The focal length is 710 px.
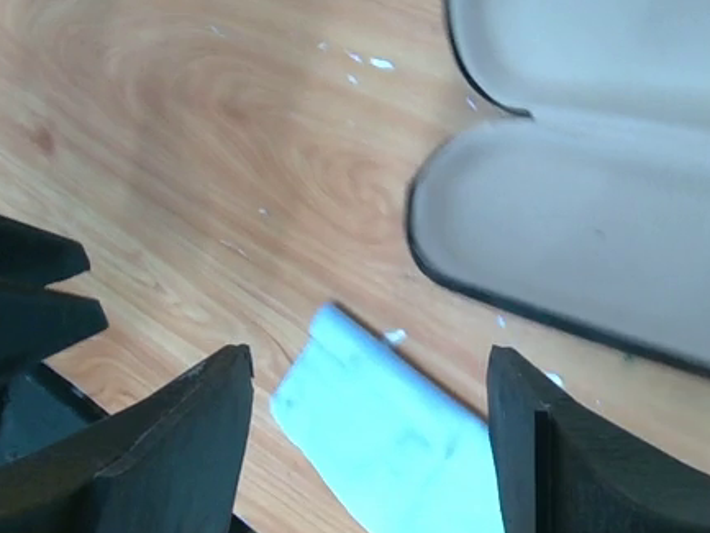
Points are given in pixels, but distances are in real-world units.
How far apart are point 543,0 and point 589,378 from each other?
121 mm

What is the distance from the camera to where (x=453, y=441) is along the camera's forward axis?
25.2 centimetres

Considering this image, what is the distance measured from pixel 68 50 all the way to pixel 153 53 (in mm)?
58

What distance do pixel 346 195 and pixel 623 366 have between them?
11.7 cm

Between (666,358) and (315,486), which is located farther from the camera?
(315,486)

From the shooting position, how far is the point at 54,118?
356mm

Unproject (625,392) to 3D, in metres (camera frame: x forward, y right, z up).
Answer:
(0.220, 0.087, -0.040)

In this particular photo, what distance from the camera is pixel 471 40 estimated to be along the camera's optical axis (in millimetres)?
231

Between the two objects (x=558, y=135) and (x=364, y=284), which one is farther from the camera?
(x=364, y=284)

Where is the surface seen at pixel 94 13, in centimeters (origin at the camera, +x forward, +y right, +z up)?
(32.9, -11.9, 11.5)

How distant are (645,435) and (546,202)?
0.081 m

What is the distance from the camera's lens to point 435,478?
260 millimetres

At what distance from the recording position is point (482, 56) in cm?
23.0

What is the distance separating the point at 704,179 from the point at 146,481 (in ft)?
0.578

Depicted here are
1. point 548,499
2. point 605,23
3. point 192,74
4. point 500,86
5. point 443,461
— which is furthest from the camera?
point 192,74

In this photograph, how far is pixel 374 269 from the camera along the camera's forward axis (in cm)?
26.6

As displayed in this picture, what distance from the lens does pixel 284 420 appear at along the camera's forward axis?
0.300m

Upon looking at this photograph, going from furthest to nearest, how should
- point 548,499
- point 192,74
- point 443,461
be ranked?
point 192,74 → point 443,461 → point 548,499

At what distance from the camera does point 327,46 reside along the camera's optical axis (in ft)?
0.861

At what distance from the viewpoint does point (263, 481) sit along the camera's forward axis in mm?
314

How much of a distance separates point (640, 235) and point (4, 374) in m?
0.211

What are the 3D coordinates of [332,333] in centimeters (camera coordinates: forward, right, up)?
(27.8, -0.8, -2.6)
